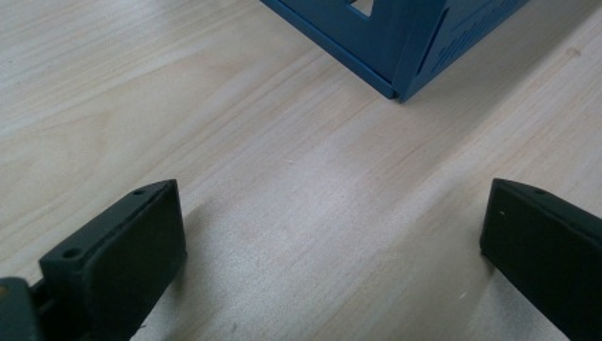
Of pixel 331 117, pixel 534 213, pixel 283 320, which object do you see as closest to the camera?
pixel 534 213

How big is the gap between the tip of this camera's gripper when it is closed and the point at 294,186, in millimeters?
13

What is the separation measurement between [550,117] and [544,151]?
1.8cm

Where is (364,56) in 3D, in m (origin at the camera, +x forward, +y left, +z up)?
(0.121, -0.025, 0.045)

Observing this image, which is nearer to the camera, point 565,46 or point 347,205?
point 347,205

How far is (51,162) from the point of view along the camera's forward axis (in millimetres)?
112

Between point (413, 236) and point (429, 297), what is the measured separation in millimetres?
19

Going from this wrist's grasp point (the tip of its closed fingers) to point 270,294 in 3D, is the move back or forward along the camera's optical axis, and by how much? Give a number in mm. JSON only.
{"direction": "back", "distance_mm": 22}

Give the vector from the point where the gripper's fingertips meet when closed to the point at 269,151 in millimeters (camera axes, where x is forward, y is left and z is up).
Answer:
(0, 21, 15)

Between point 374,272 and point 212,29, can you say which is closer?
point 374,272

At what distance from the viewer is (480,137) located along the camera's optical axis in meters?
0.117

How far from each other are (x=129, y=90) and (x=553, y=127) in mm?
170

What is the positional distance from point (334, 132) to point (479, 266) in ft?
0.215

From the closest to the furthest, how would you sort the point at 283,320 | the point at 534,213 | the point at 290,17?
the point at 534,213
the point at 283,320
the point at 290,17

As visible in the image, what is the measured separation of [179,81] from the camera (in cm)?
12.9

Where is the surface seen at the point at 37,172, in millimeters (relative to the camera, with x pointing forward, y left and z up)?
(110, 95, -1)

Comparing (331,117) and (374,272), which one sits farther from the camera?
(331,117)

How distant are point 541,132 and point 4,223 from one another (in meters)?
0.194

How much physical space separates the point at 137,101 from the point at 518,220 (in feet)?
0.443

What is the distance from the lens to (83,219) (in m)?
0.102

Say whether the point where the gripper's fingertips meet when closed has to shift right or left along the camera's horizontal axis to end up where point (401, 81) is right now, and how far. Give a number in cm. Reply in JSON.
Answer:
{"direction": "right", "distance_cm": 2.7}

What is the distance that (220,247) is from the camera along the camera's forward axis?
0.098m

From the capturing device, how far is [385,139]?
116 mm

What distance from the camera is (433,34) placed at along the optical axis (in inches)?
3.66

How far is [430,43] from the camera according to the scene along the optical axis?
0.315ft

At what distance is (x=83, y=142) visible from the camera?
0.116 meters

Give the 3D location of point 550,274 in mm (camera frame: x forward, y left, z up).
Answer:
(64, -52, -22)
